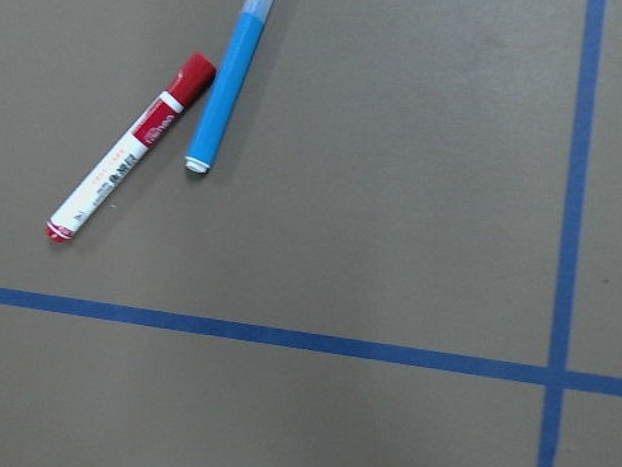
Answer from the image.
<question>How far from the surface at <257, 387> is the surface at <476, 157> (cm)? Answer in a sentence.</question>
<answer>They're about 18.4 cm apart.</answer>
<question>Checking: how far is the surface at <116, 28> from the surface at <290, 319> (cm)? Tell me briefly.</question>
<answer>About 21.1 cm apart.</answer>
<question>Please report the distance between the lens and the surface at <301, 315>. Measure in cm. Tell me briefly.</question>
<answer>Maybe 34.2 cm.</answer>
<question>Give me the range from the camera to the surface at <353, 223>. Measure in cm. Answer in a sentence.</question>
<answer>I'd say 34.5 cm.</answer>
